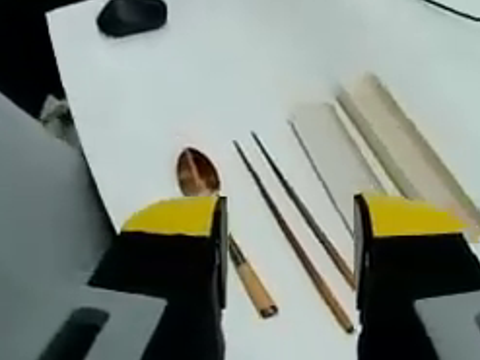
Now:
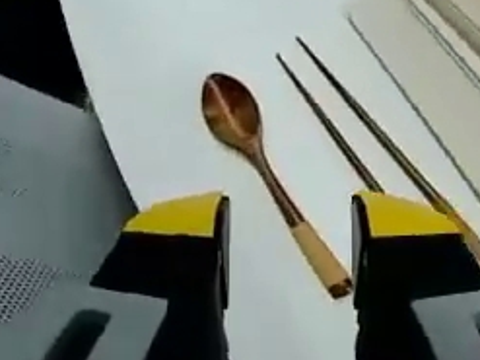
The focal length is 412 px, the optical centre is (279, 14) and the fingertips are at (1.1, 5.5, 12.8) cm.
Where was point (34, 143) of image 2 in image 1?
[41, 172]
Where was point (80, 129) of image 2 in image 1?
[71, 165]
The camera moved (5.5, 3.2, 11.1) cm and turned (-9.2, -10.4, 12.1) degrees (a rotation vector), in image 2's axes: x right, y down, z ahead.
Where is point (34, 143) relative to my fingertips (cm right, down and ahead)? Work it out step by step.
Same point in image 1: (41, 172)
Lens distortion: noticeable, but triangulation still works here
Without the rotation = (41, 172) rotated by (9.2, 10.4, -12.1) degrees = (167, 124)
Parallax in x = 167 - 34 = 133 px
Pixels from centre = 167 - 279 = -112 px
Depth = (focal length · move right - pixels from centre · move ahead) / parallax = (412 · 5.5 - (-112) · 11.1) / 133 = (2266 - (-1243.2)) / 133 = 3509.2 / 133 = 26.4 cm
Right of the camera ≈ -18.9 cm
Down from the camera ≈ 9.9 cm
Offset = (right, down, depth) - fingertips = (-18.9, 9.9, 26.4) - (1.1, 5.5, 12.8) = (-20.0, 4.4, 13.6) cm
Is that point where the fingertips would close? no
